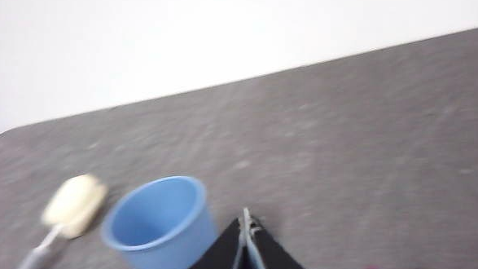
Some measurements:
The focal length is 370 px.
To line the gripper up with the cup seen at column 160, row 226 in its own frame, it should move 0.08 metres left and 0.11 metres down.
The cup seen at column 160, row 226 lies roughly 0.22 metres from the fingertips.
